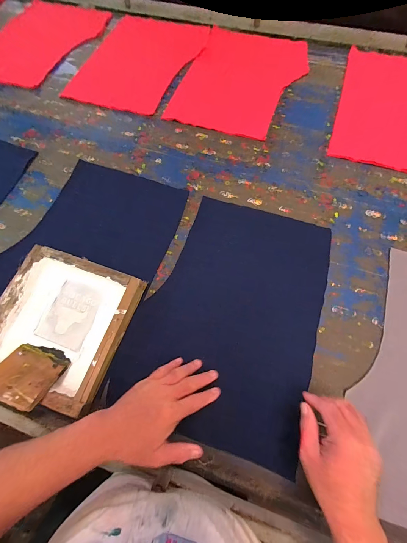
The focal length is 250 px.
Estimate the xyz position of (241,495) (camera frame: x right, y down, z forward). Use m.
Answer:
(0.068, 0.402, 0.453)

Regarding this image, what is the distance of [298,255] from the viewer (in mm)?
554

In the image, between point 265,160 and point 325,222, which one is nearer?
point 325,222

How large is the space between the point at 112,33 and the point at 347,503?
51.31 inches

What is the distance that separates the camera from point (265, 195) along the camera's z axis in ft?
2.000

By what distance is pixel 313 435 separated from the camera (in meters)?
0.346

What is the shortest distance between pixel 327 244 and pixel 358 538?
1.511 ft

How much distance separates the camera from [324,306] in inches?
19.92

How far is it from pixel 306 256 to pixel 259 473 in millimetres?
417

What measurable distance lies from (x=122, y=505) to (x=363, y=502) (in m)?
0.290

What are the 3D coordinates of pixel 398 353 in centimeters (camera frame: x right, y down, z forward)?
(38.5, 16.1, 49.9)

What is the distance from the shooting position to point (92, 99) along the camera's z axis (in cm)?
73.8

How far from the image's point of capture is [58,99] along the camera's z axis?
2.465ft

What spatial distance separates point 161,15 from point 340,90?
0.708m

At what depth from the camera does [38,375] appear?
17.00 inches

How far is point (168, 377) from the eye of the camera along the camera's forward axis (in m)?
0.410

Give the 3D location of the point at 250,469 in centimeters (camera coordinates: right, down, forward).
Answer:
(8.2, 34.1, 43.6)

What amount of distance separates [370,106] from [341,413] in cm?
79.2

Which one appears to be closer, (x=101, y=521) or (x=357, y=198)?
(x=101, y=521)

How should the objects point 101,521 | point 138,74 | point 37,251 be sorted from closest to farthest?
point 101,521 < point 37,251 < point 138,74

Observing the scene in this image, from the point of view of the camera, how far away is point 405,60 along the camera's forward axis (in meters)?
0.773

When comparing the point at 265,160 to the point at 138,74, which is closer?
the point at 265,160

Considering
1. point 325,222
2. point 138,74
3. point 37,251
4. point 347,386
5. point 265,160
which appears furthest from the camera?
point 138,74
